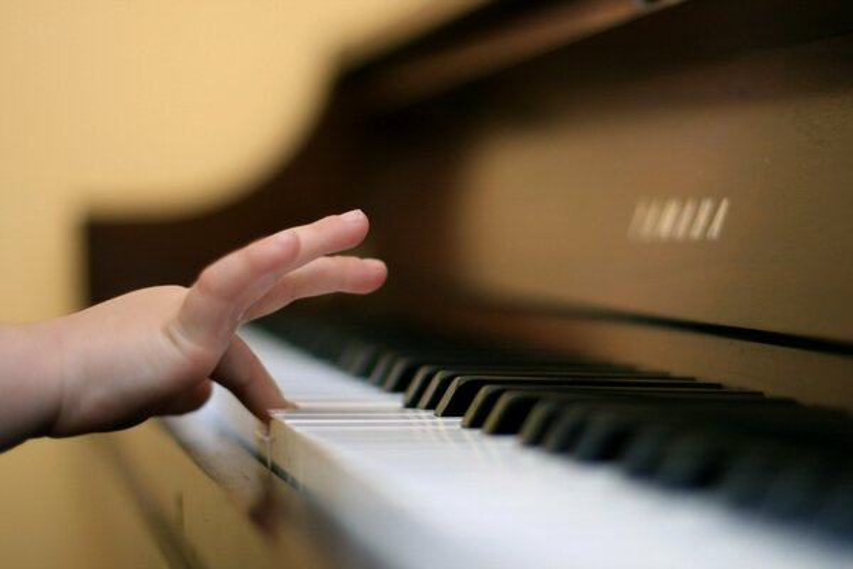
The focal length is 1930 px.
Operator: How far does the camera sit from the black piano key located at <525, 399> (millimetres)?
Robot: 554
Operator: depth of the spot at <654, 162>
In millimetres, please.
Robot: 713
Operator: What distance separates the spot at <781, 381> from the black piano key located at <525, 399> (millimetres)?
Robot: 88
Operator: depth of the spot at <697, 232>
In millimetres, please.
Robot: 669
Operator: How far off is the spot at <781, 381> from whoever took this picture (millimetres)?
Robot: 590
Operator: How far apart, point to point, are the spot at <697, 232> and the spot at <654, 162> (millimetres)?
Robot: 52
